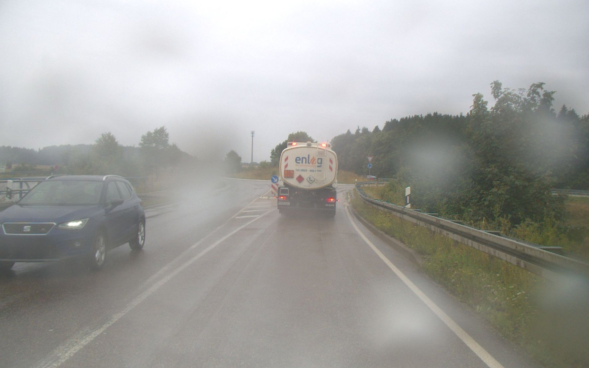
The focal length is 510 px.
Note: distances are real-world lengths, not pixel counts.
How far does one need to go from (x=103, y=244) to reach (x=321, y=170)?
12787 mm

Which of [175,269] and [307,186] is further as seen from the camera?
[307,186]

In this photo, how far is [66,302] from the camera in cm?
824

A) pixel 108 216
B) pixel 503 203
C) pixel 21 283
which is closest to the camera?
pixel 21 283

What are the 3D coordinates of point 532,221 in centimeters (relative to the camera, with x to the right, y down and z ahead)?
(804, 120, 1703)

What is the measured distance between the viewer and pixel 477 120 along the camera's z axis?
17.9m

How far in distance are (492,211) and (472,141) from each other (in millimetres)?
2704

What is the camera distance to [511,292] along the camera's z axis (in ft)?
21.9

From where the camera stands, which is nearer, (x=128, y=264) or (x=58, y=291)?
(x=58, y=291)

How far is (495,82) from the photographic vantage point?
18067 millimetres

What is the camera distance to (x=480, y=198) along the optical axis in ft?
60.8

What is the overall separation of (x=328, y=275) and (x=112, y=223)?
41.2ft

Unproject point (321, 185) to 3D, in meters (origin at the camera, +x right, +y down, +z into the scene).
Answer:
(1.10, 0.05, 20.54)

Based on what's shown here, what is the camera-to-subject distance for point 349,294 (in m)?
6.94

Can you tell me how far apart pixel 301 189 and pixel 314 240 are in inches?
80.8

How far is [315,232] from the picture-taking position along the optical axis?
20.4m

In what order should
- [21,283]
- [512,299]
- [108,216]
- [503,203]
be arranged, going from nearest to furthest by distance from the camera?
[512,299]
[21,283]
[108,216]
[503,203]

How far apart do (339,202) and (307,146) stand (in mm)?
2513

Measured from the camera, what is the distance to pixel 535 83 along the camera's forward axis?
17.5m

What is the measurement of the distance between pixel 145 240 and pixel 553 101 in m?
15.3

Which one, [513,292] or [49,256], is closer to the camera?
[513,292]

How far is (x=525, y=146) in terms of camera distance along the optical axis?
1698 centimetres

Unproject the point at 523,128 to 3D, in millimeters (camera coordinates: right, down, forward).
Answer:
(8074, -1872, 17819)
